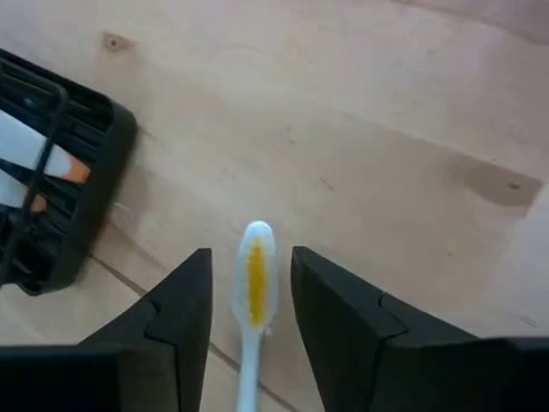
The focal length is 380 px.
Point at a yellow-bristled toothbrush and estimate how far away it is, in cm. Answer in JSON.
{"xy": [256, 277], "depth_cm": 11.5}
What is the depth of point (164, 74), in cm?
14.4
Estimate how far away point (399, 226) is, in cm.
10.2
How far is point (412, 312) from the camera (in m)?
0.066
